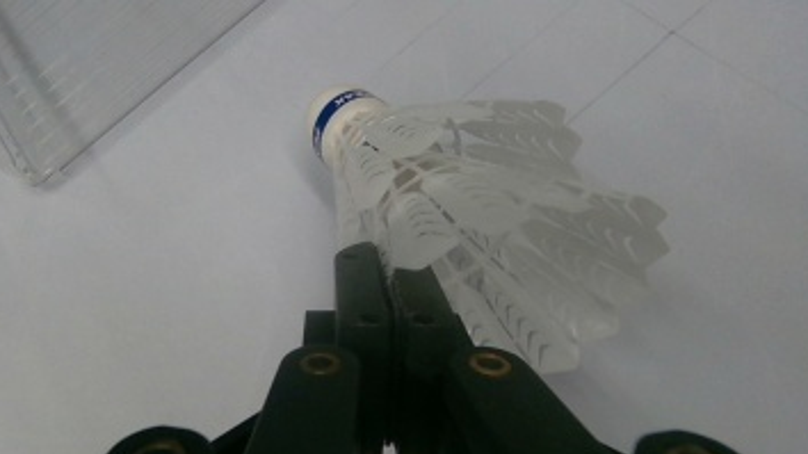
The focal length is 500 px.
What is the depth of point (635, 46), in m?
0.157
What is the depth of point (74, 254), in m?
0.187
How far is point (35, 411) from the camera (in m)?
0.173
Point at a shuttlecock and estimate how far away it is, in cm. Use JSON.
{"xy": [459, 192], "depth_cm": 11.4}
